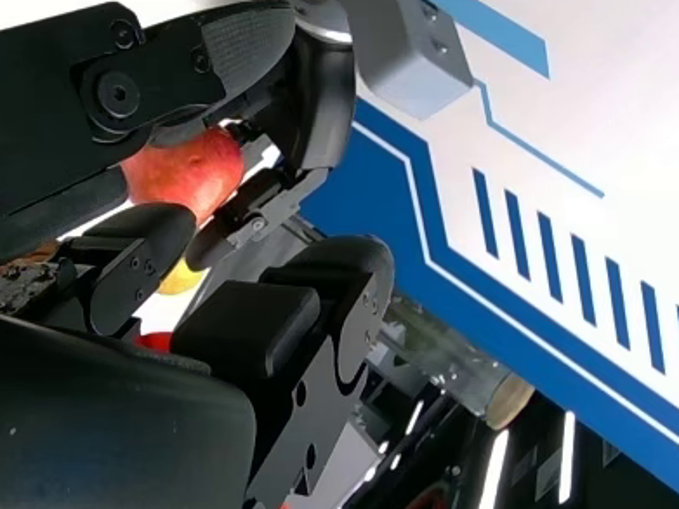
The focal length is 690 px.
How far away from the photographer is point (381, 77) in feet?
0.944

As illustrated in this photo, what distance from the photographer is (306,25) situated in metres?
0.371

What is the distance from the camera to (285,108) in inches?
16.02

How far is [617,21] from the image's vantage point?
0.779 metres

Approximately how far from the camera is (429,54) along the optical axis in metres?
0.287

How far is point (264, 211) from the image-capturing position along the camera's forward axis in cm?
43.1

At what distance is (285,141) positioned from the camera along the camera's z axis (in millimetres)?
414

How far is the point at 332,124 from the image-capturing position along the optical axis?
0.406 metres
